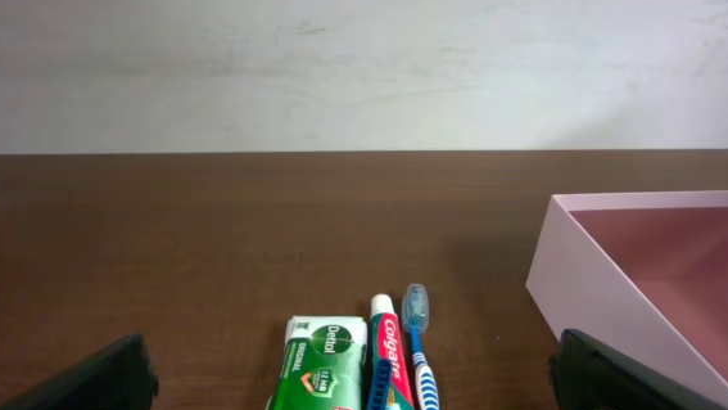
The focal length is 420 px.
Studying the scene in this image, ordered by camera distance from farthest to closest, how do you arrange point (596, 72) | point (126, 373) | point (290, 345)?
point (596, 72)
point (290, 345)
point (126, 373)

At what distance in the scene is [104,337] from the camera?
1.015 ft

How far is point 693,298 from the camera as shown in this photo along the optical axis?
35.7 cm

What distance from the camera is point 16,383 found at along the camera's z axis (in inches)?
10.76

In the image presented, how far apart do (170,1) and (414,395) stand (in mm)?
516

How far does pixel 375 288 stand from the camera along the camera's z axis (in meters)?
0.364

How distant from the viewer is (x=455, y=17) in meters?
0.535

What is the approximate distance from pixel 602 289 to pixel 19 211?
573 millimetres

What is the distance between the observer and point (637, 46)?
56.5 cm

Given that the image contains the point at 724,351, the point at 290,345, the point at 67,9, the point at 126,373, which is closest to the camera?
the point at 126,373

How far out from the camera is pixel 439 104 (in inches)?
23.27

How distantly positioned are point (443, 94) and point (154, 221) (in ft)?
1.323

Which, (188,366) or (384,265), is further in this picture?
(384,265)

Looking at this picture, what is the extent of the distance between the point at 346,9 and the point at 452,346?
1.375 ft

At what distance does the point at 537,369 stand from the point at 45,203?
0.540 meters

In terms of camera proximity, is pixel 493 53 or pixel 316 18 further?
pixel 493 53

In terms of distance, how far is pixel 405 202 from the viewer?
491 mm

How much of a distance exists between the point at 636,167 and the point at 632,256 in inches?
11.55

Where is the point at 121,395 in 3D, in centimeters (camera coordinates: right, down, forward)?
(-4.9, 3.8, 8.2)

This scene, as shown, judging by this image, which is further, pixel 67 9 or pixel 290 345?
pixel 67 9

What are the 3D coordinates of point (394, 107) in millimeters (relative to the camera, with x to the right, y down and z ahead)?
(43, -137, 589)

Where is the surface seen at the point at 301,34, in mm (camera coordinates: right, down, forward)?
(-81, -219, 533)

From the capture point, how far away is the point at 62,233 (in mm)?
426
